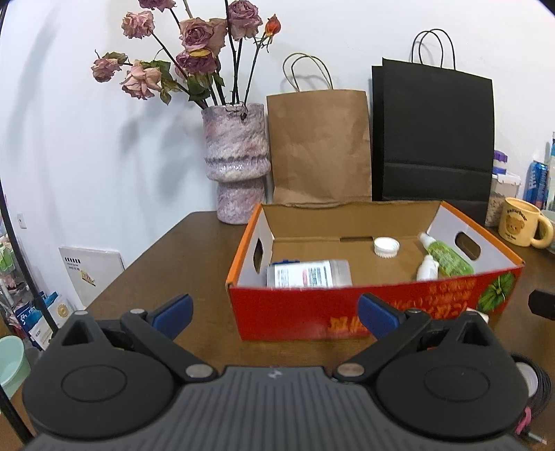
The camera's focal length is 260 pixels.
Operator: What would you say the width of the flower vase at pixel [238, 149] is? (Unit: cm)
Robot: 12.1 centimetres
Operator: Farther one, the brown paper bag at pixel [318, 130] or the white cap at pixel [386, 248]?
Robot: The brown paper bag
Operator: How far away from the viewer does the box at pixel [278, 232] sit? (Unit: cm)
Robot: 42.7 centimetres
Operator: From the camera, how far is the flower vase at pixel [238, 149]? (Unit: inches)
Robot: 17.5 inches
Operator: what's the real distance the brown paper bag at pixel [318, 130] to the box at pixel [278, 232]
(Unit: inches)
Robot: 8.4 inches
